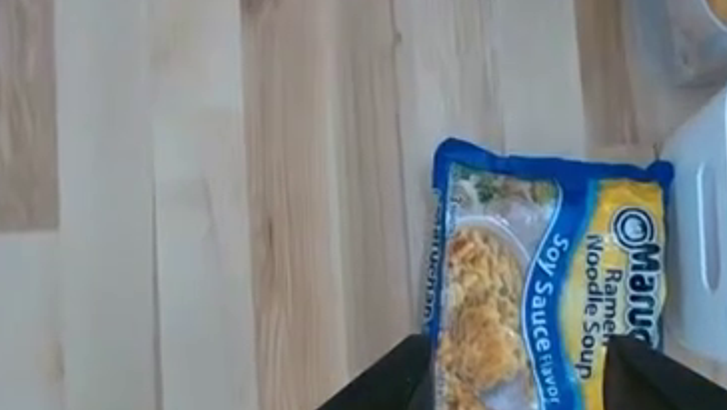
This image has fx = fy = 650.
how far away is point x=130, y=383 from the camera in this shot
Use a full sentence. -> The camera's distance to point x=130, y=383 comes out to 32 cm.
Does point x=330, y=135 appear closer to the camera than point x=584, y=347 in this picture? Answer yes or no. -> No.
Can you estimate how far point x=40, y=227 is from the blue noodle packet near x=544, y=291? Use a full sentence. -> Taking depth into account, the blue noodle packet near x=544, y=291 and point x=40, y=227 are 24 cm apart.
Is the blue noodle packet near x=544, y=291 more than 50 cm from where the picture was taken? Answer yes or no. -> No.
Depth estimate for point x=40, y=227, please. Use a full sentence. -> The estimated depth of point x=40, y=227 from the camera is 33 cm.
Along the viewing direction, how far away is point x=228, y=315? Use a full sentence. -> In camera coordinates, point x=228, y=315 has a depth of 32 cm.
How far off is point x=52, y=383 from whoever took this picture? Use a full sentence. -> The estimated depth of point x=52, y=383 from the camera is 32 cm.
